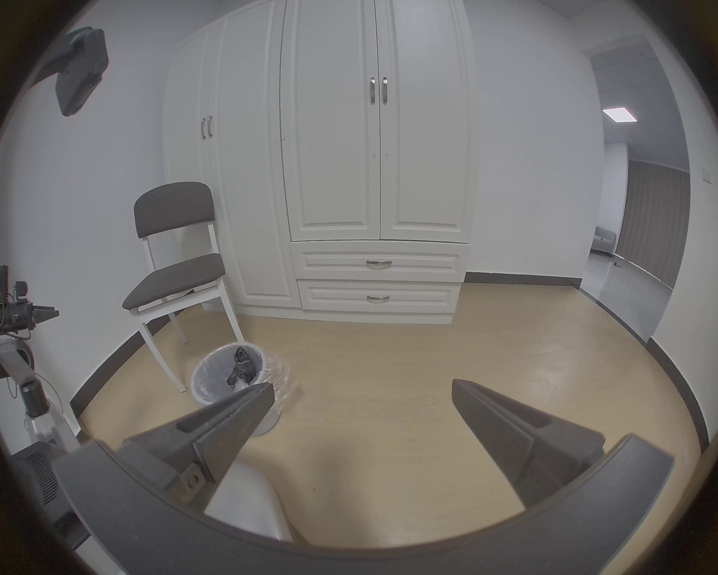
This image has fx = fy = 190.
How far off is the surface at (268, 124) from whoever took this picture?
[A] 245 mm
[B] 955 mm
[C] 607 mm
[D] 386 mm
C
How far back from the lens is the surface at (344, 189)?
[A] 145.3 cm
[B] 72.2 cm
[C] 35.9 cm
B
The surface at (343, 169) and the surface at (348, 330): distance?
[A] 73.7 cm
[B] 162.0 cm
A
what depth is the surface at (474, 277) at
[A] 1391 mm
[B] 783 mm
A
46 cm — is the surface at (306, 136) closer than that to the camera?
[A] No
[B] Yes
A
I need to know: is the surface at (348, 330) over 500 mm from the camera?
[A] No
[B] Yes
B
